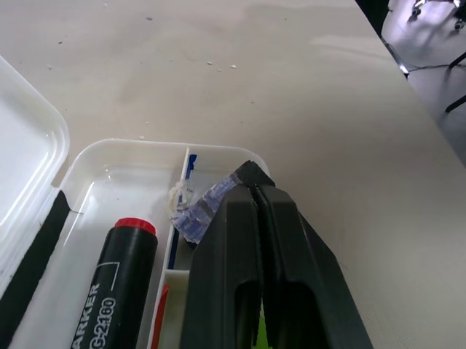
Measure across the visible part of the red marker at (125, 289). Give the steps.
Real size ≈ 1.9 cm
Opposite edges: (93, 280), (146, 295)
Apparent size = √((146 - 93)² + (295 - 280)²) = 55 px
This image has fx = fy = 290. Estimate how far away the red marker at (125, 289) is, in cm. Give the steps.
Distance from the camera = focal length × real size / apparent size = 290 × 1.9 / 55 = 10.0 cm
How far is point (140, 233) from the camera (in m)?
0.112
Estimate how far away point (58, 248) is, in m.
0.121
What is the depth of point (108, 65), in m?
0.207
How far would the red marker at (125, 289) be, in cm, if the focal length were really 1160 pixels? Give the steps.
Distance from the camera = focal length × real size / apparent size = 1160 × 1.9 / 55 = 40.1 cm
